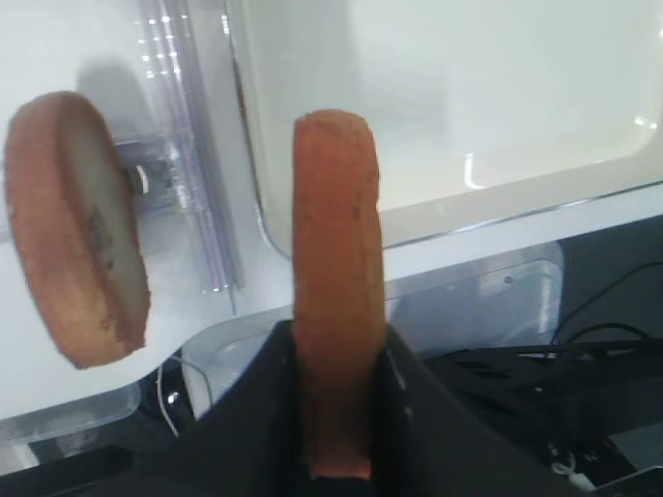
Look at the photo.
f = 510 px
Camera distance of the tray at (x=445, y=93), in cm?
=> The depth is 25.7 centimeters.
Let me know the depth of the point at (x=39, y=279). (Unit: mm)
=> About 141 millimeters.
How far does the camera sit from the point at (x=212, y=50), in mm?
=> Approximately 222 millimeters.
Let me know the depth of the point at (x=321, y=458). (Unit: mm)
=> Around 102 millimeters.
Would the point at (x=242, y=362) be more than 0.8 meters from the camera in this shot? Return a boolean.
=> false
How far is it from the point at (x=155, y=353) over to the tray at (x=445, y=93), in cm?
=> Roughly 20.4 centimeters in a straight line.
